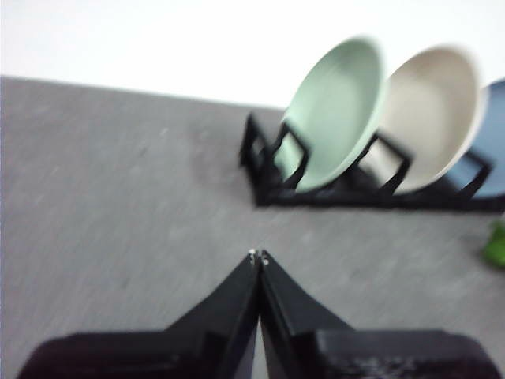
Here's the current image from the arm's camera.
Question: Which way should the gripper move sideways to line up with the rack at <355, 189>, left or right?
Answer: right

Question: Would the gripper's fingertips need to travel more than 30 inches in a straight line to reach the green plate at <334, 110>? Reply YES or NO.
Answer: NO

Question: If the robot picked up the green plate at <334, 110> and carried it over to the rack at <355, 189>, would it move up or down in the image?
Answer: down

